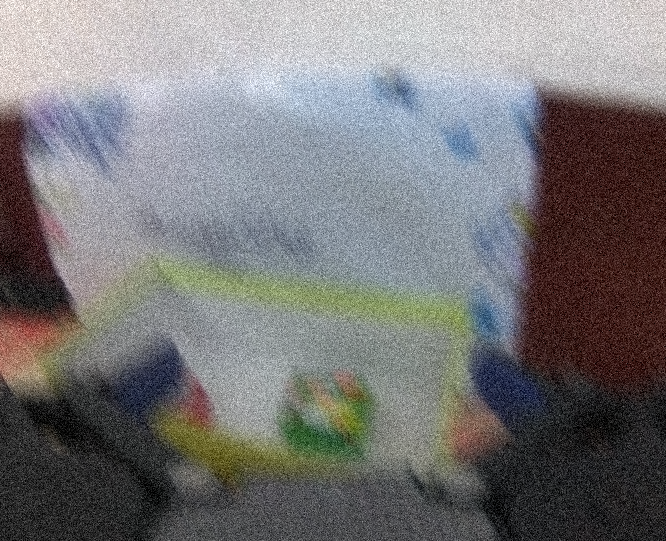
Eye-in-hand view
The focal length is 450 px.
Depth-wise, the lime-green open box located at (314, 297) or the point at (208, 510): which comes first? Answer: It's the point at (208, 510).
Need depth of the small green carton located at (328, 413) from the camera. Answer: Roughly 0.322 m.
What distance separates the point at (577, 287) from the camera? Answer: Depth: 0.285 m.
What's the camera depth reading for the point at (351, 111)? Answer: About 0.285 m from the camera.
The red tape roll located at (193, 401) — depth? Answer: Its depth is about 0.337 m.
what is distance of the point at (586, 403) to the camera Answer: It's roughly 0.076 m from the lens.
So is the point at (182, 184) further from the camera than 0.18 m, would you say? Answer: Yes
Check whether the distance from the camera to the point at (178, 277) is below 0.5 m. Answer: Yes
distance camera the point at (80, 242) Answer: 0.422 m or so.
